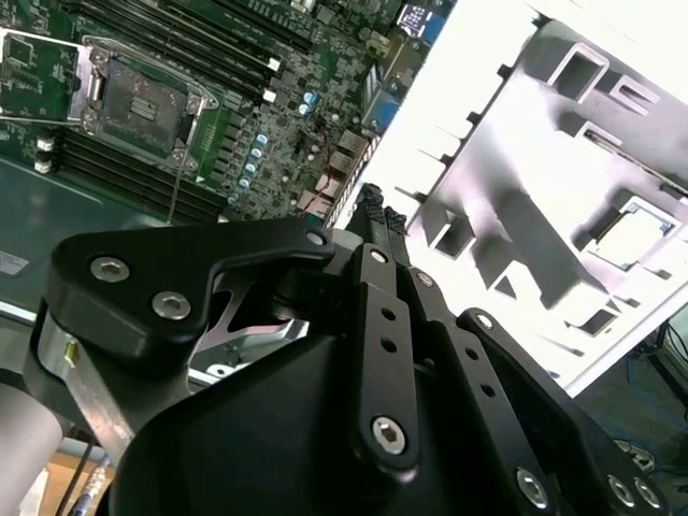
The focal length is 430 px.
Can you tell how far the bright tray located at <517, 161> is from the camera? It's roughly 355 mm from the lens.
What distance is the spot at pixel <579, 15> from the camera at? 299 mm.
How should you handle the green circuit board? Hold it by its edges and avoid pressing on the components or the socket.
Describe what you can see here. A black gripper reaches over a green circuit board with a socket and dark slots, beside a pale fixture with raised rectangular holders.
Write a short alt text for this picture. Robot gripper above a green circuit board
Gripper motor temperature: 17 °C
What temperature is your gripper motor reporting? My gripper motor is reporting 17 °C.
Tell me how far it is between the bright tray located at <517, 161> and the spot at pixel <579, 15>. 110 mm or so.
